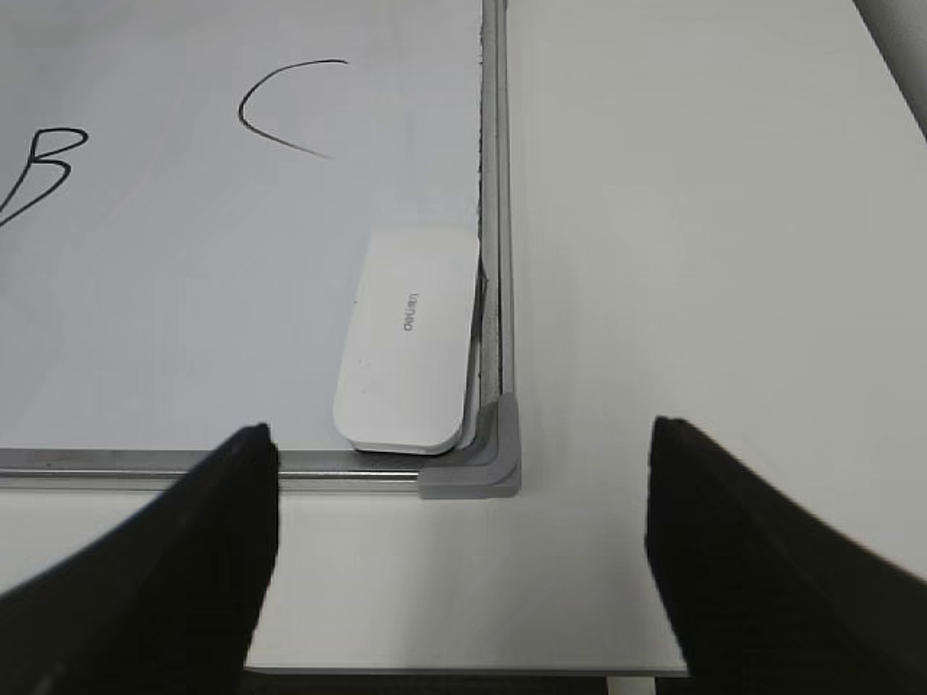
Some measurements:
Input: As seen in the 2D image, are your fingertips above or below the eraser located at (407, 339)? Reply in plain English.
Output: In the 2D image, the fingertips are below the eraser located at (407, 339).
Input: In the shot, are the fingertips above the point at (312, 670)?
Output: Yes.
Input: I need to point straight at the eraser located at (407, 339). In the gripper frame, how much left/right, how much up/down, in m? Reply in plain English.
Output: To line the gripper up with the eraser located at (407, 339) in its own frame, it should move 0.021 m to the left and 0.074 m down.
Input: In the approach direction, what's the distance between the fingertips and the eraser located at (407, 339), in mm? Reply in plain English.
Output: Counting only the direction the gripper points, the eraser located at (407, 339) is ahead of the jaw tips by 203 mm.
